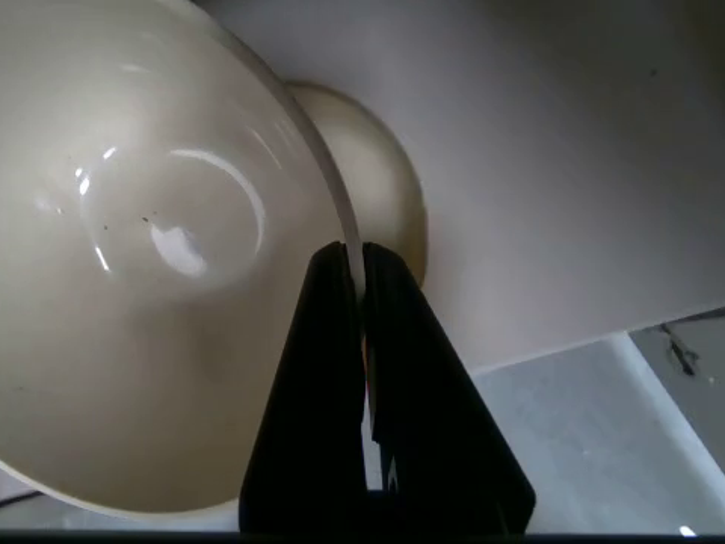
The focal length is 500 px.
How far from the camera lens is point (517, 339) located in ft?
0.676

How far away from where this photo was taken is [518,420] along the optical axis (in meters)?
0.593

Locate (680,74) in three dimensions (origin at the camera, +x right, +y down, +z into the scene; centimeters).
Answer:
(11.8, -7.4, 19.3)

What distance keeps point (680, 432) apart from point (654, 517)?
9.3cm

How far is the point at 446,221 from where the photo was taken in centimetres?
20.9

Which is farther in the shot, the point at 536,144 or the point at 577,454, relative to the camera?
the point at 577,454

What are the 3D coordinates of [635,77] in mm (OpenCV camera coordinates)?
(103, -74, 195)

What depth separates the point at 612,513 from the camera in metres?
0.552

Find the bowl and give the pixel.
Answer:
(97, 227)

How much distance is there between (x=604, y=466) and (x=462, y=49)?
51.8 cm

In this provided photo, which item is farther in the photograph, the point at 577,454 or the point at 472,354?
the point at 577,454

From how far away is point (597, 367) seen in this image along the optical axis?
1.896 feet

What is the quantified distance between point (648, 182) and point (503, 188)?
0.053m

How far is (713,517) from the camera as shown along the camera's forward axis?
0.527 m

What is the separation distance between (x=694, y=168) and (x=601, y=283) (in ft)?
0.175

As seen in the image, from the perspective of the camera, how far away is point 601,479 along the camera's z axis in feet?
1.837

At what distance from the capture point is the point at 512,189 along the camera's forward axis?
204 millimetres
